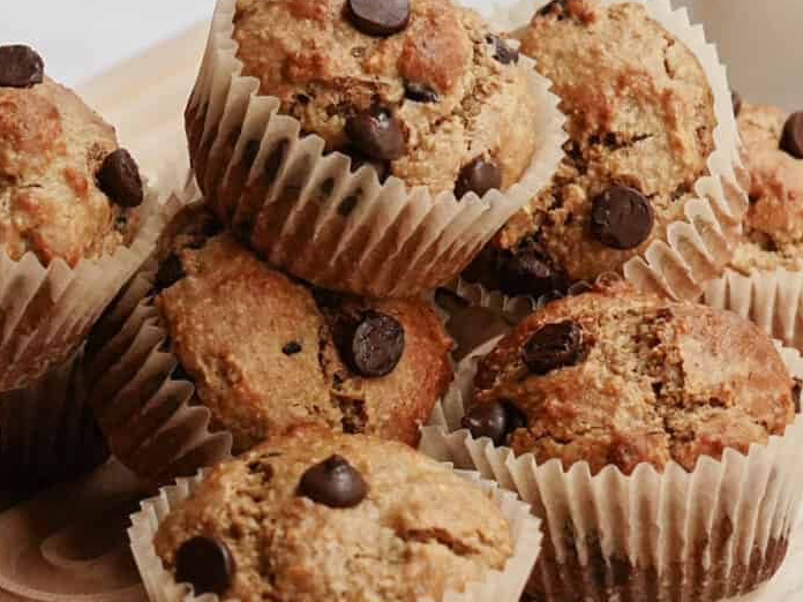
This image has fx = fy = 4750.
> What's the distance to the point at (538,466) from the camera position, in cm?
Roughly 88 centimeters
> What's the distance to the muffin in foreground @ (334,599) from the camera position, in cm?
Roughly 84 centimeters
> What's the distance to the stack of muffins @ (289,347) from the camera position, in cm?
Roughly 91 centimeters
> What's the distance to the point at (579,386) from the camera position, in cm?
Roughly 89 centimeters
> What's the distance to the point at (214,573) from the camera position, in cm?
Roughly 84 centimeters
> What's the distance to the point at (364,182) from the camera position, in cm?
Roughly 89 centimeters
